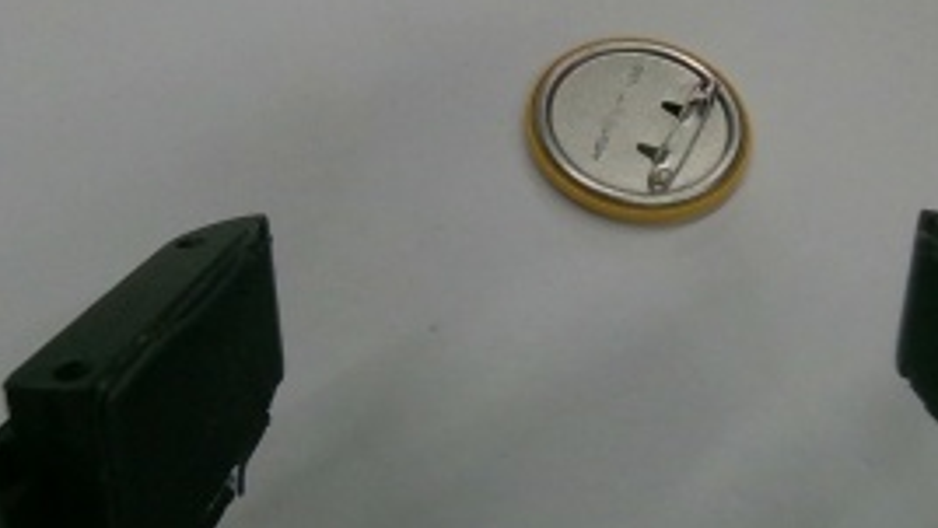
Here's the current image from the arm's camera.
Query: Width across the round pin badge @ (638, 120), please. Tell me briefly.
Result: My estimate is 0.043 m.
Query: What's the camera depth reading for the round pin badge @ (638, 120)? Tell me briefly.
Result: That's 0.155 m.
